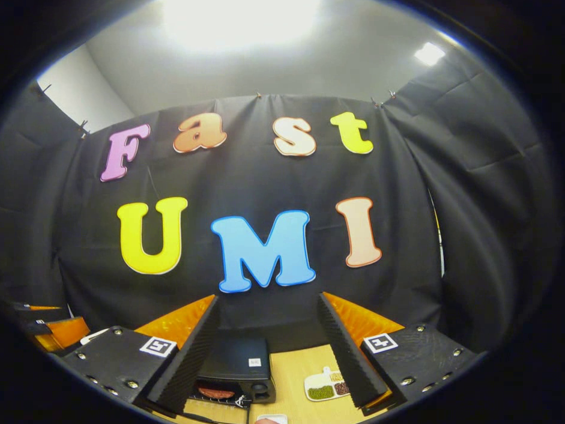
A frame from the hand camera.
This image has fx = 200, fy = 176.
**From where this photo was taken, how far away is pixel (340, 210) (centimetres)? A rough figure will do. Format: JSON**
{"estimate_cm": 71}

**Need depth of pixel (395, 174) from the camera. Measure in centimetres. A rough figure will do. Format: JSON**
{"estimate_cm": 78}

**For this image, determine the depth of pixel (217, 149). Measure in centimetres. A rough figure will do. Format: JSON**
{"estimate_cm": 70}

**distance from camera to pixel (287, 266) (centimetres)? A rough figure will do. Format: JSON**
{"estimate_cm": 63}

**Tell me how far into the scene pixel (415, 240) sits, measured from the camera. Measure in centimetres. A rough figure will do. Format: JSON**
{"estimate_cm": 69}

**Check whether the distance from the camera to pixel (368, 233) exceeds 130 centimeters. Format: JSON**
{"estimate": false}

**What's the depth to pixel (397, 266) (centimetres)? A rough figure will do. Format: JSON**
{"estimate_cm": 69}

